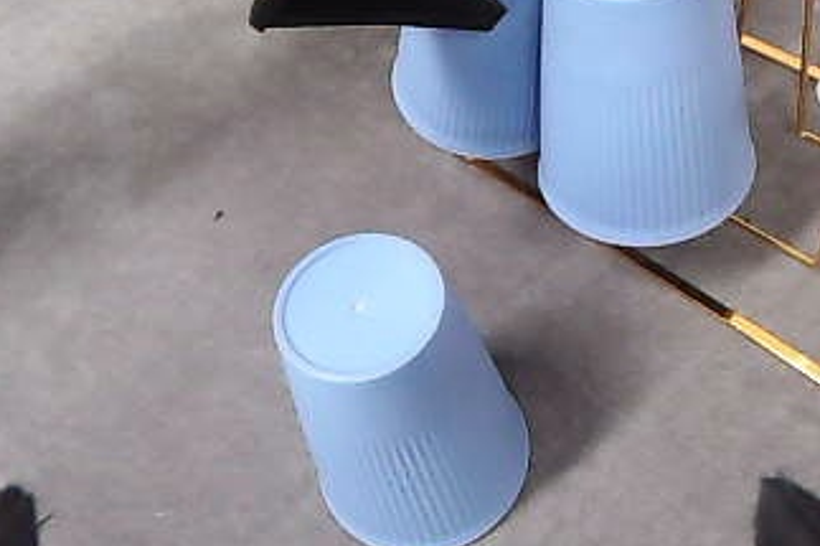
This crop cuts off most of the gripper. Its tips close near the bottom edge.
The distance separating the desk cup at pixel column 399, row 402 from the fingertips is 8.5 inches.
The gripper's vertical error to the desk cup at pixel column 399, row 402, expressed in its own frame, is 3.7 inches down.
